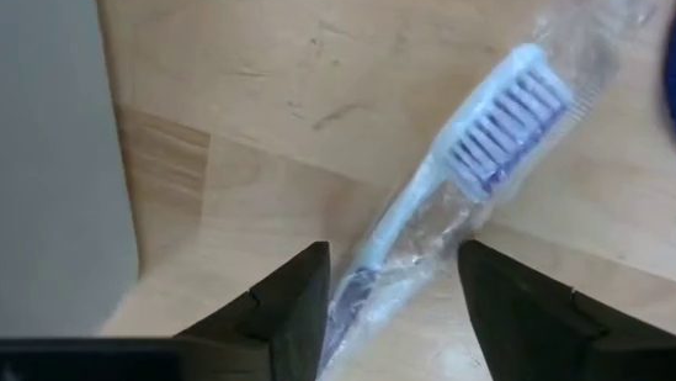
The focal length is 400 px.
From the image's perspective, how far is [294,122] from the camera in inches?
4.05

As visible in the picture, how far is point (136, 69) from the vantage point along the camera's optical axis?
0.103m

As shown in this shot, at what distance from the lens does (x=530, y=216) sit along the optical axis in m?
0.103

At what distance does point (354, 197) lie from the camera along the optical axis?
111 mm

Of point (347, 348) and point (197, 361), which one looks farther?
point (347, 348)

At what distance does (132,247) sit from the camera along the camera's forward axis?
0.416ft

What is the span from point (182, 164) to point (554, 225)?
0.103 meters

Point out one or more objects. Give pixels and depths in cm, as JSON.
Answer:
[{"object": "white-and-purple toothbrush", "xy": [501, 131], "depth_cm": 9.2}]

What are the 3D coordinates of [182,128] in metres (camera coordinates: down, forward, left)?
(-0.017, 0.109, 0.042)

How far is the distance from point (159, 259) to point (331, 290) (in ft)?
0.193

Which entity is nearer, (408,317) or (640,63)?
(640,63)

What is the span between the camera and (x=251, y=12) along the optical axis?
91mm

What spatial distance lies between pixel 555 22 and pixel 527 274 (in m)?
0.053

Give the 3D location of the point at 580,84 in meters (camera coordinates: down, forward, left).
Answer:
(-0.024, 0.086, -0.054)

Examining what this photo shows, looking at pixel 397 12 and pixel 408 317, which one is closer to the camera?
pixel 397 12

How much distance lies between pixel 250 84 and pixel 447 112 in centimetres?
4.9

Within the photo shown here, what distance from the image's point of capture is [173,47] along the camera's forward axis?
0.099 meters

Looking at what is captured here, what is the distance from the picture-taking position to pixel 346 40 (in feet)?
0.301
